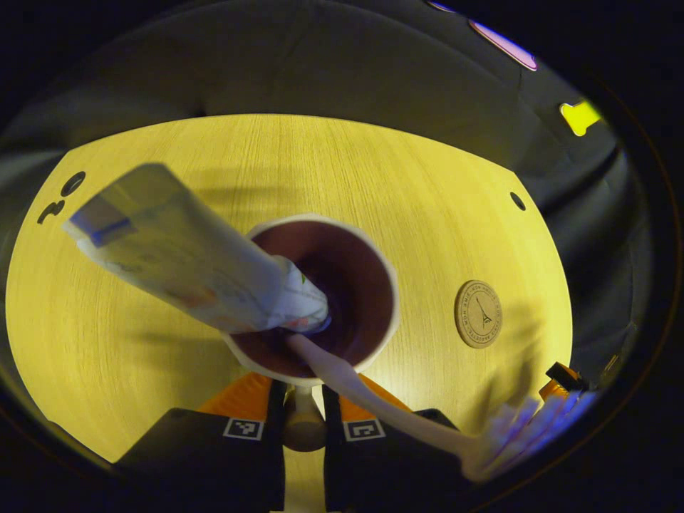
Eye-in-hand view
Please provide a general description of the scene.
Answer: A cup with a dark reddish interior and a pale rim stands on a table, holding a pale tube and a toothbrush with a light handle. A round disc with a printed design lies to the right, and the black and orange gripper with square markers is visible at the bottom. Dark fabric surrounds the far side of the table.
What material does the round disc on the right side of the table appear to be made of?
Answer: Cork or a similar wood-like material
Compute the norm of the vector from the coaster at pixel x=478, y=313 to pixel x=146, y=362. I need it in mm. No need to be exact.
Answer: 332
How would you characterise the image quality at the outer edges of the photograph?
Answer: The outer edges are heavily darkened, and the wide-angle lens visibly curves the scene.
